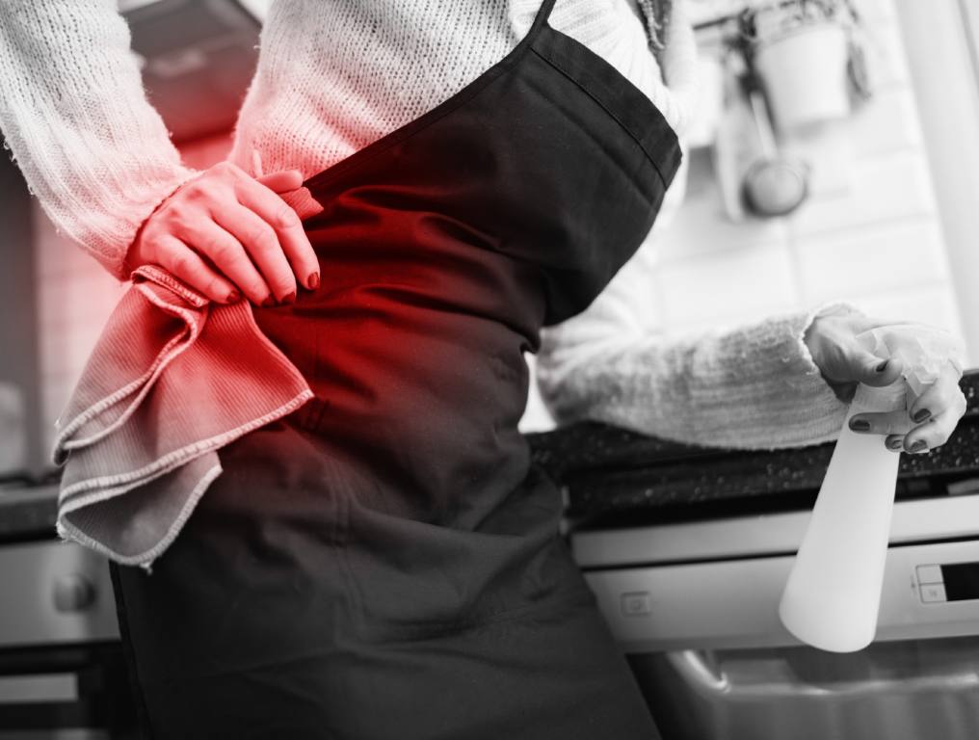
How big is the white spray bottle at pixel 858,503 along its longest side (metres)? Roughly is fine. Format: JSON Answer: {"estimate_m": 0.25}
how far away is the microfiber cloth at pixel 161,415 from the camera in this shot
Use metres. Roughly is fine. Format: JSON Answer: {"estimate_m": 0.84}
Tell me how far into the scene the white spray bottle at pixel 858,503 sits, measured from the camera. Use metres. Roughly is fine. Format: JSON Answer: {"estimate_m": 0.95}
